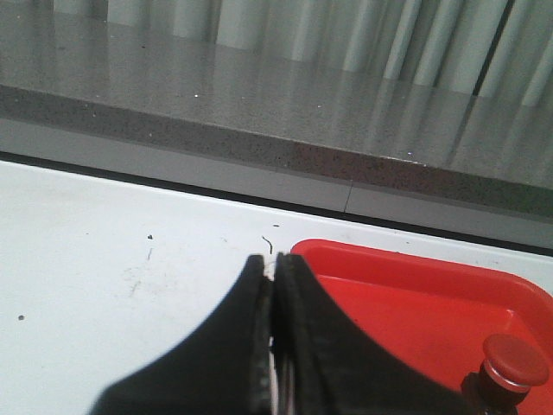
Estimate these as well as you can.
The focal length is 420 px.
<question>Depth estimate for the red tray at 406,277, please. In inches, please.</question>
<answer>17.3</answer>
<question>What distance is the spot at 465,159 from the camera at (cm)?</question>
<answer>58.1</answer>
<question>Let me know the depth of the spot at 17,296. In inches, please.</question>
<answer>13.4</answer>
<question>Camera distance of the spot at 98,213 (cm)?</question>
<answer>47.3</answer>
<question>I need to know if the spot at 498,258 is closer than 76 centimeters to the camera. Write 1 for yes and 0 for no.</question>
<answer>1</answer>
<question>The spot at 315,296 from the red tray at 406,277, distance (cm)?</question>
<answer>37.4</answer>
